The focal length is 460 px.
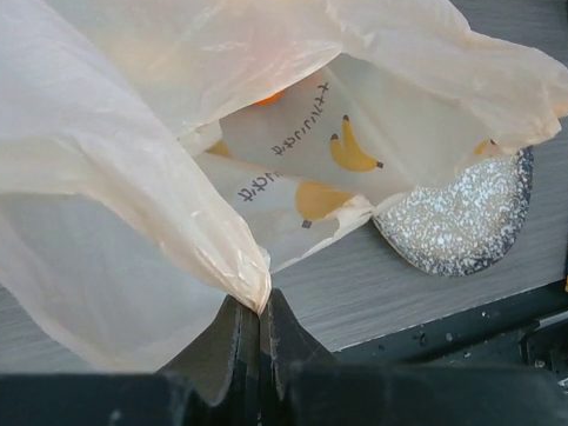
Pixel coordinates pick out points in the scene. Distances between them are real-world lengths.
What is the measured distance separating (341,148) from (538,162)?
1.177 feet

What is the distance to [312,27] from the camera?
278 millimetres

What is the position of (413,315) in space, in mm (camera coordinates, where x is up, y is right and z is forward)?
(-111, 139, 497)

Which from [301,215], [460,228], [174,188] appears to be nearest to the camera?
[174,188]

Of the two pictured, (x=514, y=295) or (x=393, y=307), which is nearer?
(x=393, y=307)

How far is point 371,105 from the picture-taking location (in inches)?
14.03

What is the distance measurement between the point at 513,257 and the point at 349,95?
13.59 inches

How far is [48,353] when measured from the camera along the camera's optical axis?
13.09 inches

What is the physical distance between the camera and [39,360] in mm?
330

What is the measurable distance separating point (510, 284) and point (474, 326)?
7.7cm

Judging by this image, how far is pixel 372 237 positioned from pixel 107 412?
18.03 inches

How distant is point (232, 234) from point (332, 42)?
7.56 inches

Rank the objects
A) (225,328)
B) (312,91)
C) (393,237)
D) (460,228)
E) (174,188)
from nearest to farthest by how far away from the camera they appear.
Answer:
(225,328), (174,188), (312,91), (393,237), (460,228)

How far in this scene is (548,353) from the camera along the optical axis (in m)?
0.581

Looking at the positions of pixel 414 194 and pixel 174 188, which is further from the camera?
pixel 414 194

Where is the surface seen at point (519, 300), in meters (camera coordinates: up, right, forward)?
(-0.110, 0.294, 0.581)

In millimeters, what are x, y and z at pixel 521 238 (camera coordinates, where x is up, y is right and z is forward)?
(-32, 298, 587)

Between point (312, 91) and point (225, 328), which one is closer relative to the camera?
point (225, 328)

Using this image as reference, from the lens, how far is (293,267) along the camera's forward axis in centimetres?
43.3

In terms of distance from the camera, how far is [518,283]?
0.578 meters

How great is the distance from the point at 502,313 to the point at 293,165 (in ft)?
1.140

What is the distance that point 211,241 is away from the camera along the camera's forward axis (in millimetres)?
128

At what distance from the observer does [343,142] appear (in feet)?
1.270
